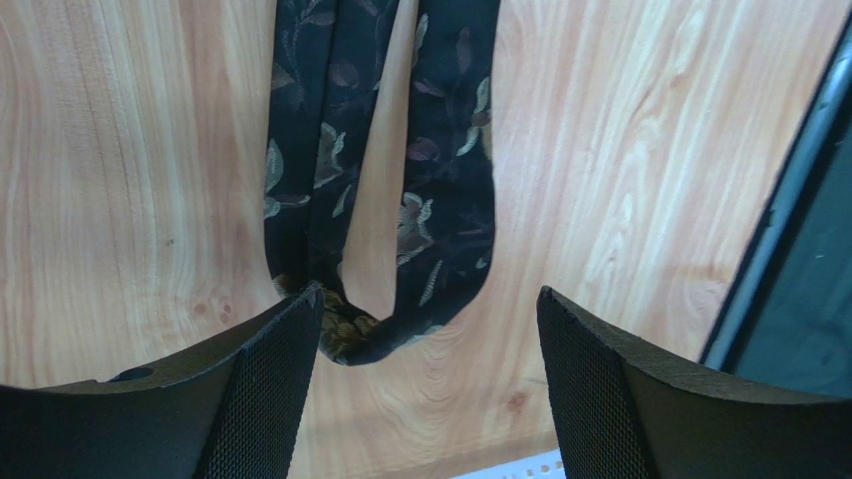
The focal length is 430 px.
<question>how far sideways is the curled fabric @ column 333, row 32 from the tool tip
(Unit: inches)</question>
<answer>Left 1.4 inches</answer>
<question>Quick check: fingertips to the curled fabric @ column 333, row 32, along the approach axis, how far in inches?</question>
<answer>Roughly 3.0 inches</answer>
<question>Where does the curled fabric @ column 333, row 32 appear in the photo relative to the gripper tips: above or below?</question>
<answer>Above</answer>
